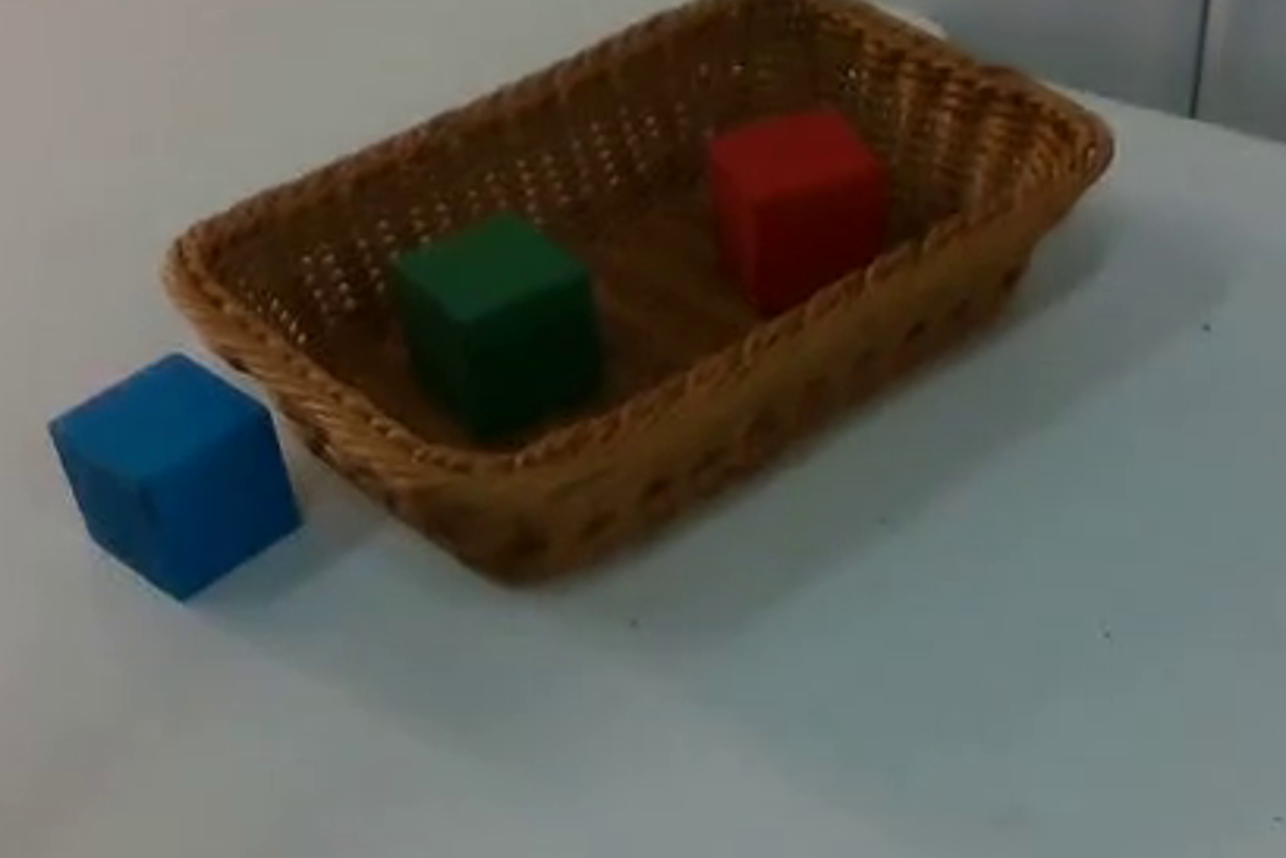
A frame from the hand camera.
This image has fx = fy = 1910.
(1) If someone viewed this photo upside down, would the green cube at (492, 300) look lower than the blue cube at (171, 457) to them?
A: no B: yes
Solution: B
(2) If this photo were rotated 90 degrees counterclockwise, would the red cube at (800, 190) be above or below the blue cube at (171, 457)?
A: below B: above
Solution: B
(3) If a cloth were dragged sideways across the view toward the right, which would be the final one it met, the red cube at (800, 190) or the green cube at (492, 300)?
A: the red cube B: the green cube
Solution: A
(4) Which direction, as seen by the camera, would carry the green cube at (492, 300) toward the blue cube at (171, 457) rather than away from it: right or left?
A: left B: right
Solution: A
